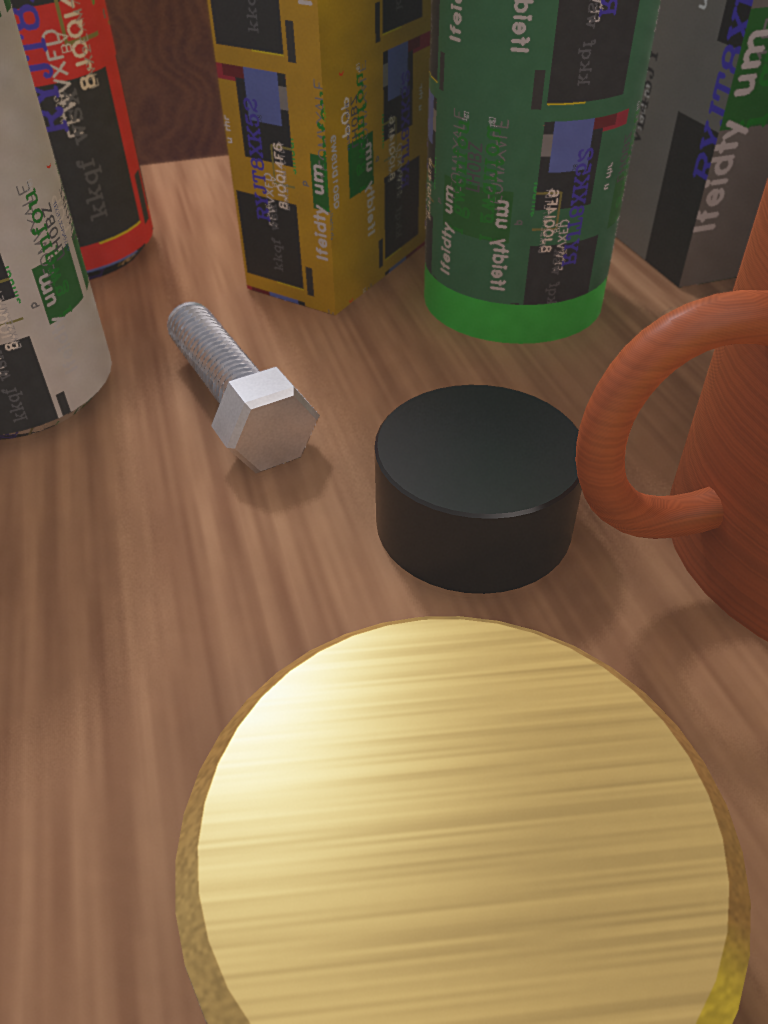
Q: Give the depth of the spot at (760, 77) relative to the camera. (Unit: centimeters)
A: Around 26.2 centimeters.
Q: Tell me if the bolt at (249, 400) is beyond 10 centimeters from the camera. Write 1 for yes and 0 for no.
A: 1
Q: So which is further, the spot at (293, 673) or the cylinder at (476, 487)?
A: The cylinder at (476, 487), I'd say.
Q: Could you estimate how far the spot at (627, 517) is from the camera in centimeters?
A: 17.7 centimeters or so.
